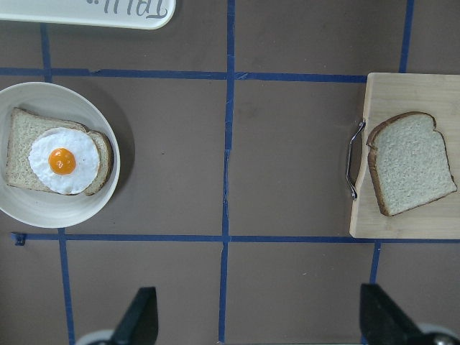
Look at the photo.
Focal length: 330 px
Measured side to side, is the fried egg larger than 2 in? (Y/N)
Y
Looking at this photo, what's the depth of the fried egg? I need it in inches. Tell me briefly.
17.4 in.
